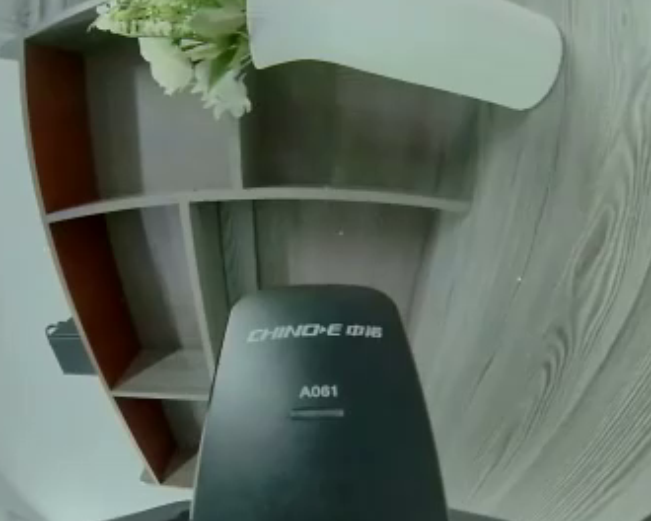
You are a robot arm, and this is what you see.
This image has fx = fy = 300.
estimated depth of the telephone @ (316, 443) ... 7.2 cm
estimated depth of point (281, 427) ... 7.5 cm
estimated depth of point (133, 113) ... 41.5 cm
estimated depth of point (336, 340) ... 9.5 cm
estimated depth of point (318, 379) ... 8.5 cm
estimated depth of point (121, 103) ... 40.8 cm
